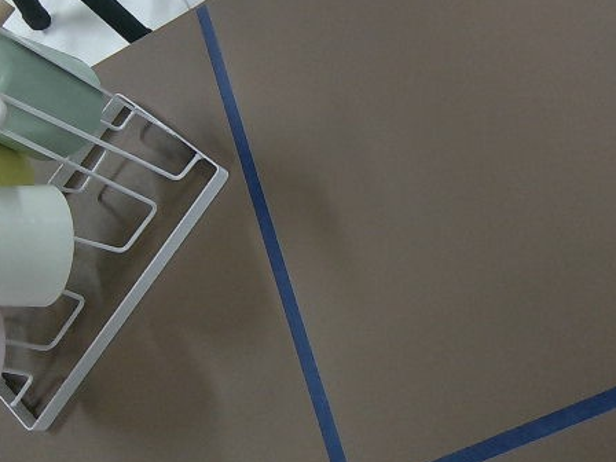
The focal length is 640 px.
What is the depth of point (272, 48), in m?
0.49
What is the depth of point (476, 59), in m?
0.43
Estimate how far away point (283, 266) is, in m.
0.43
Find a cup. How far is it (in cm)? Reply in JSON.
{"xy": [11, 234], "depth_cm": 35.6}
